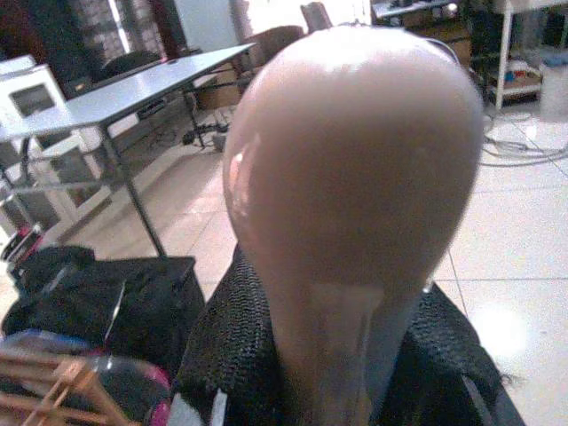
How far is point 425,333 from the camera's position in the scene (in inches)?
2.64

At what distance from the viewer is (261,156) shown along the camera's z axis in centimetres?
6.0

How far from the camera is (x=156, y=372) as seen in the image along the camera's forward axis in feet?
2.80

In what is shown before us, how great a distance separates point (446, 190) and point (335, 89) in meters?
0.03

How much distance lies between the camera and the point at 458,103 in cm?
5.9

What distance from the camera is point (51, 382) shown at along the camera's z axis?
531 millimetres

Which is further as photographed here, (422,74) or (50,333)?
(50,333)

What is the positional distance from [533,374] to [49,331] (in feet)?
3.66

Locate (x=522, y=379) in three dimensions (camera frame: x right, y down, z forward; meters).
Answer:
(0.544, 0.380, 0.837)

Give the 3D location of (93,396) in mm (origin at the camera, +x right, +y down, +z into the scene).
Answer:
(-289, 271, 541)

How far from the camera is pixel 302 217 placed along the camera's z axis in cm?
5.9

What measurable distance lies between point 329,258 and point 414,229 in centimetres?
1.5

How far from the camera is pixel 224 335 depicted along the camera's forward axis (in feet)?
0.20

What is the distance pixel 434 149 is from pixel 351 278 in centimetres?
2.5

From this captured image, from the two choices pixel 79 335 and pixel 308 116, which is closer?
pixel 308 116

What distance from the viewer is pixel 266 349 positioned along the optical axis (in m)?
0.06

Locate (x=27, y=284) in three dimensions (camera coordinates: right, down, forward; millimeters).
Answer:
(-825, 220, 1148)

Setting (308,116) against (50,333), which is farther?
(50,333)

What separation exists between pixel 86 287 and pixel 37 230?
1.510 feet

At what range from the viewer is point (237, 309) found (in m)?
0.06
